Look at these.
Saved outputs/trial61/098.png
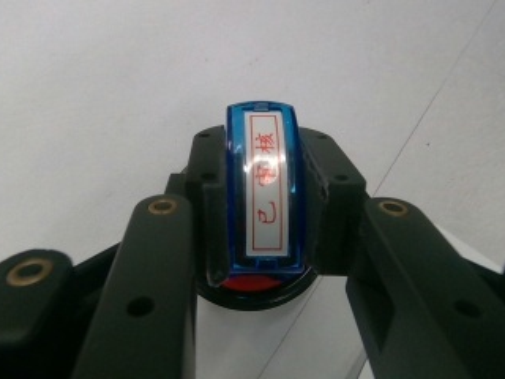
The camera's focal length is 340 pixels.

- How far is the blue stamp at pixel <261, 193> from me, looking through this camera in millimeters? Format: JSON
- {"estimate_mm": 98}
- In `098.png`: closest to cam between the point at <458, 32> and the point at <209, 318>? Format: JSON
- {"estimate": "point at <209, 318>"}
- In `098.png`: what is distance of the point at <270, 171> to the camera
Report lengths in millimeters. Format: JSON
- {"estimate_mm": 99}
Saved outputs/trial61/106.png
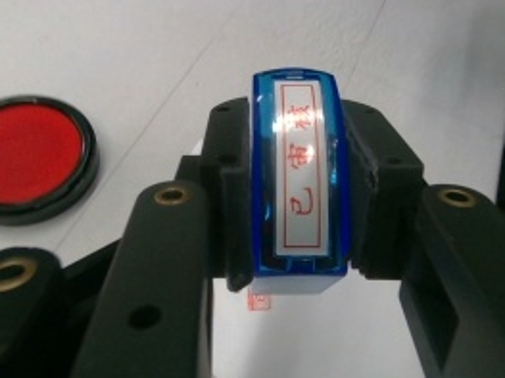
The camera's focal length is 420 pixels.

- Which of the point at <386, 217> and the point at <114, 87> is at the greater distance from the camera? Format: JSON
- {"estimate": "point at <114, 87>"}
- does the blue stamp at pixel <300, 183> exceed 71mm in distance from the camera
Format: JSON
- {"estimate": true}
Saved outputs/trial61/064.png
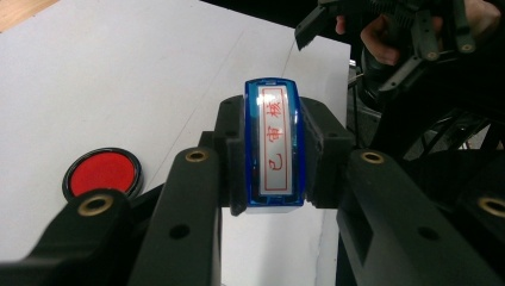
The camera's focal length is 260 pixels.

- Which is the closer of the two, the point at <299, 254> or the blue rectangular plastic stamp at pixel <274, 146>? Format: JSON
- {"estimate": "blue rectangular plastic stamp at pixel <274, 146>"}
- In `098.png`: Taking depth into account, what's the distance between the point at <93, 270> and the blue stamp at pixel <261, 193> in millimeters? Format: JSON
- {"estimate_mm": 48}
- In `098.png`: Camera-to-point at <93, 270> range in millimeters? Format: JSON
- {"estimate_mm": 71}
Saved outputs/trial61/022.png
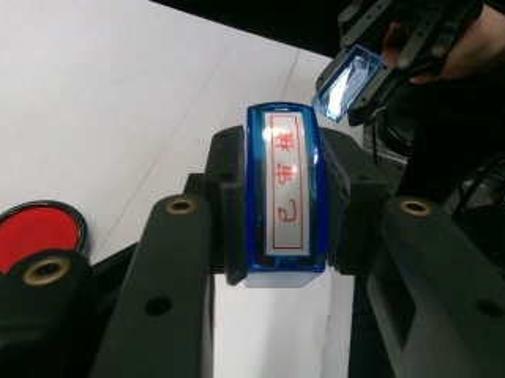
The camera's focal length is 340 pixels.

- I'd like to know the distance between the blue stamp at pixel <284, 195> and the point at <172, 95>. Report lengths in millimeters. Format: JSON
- {"estimate_mm": 325}
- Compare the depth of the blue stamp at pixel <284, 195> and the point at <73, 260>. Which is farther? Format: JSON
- {"estimate": "blue stamp at pixel <284, 195>"}
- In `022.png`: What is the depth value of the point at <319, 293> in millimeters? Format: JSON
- {"estimate_mm": 267}
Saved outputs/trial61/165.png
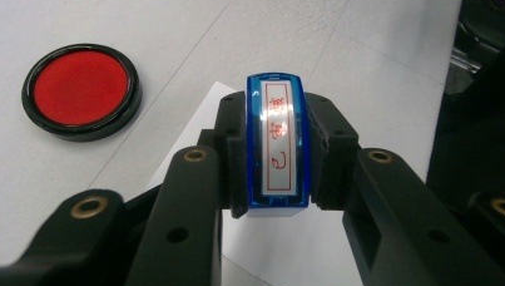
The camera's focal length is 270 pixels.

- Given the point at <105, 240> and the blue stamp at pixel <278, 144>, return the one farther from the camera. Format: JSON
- {"estimate": "blue stamp at pixel <278, 144>"}
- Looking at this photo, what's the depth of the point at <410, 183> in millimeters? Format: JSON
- {"estimate_mm": 66}
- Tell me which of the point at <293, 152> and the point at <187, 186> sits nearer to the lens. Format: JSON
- {"estimate": "point at <187, 186>"}
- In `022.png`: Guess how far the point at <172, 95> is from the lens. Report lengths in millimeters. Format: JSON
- {"estimate_mm": 386}
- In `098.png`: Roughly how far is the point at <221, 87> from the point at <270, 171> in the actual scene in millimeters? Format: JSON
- {"estimate_mm": 84}
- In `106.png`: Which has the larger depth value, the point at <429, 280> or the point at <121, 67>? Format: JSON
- {"estimate": "point at <121, 67>"}
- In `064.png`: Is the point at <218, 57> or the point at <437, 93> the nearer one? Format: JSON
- {"estimate": "point at <437, 93>"}
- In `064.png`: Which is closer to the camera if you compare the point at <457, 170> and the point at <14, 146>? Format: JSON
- {"estimate": "point at <14, 146>"}
